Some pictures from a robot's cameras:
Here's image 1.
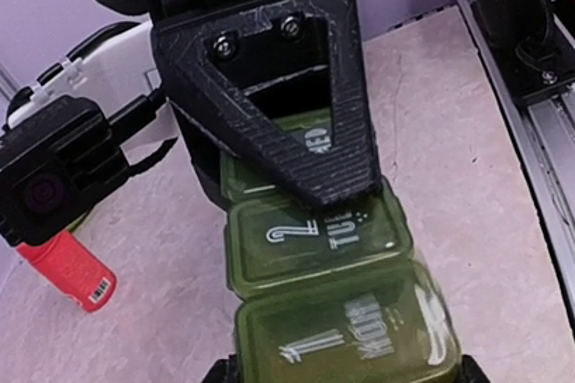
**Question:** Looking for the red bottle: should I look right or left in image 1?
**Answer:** left

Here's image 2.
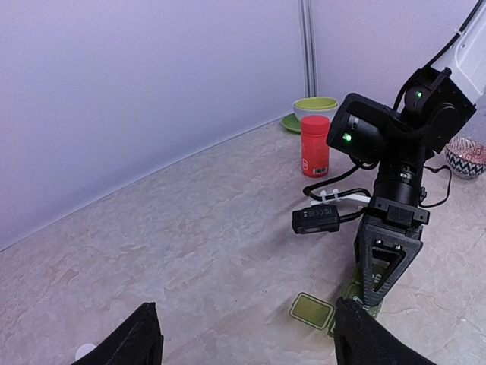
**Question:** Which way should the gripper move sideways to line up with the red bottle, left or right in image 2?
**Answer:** right

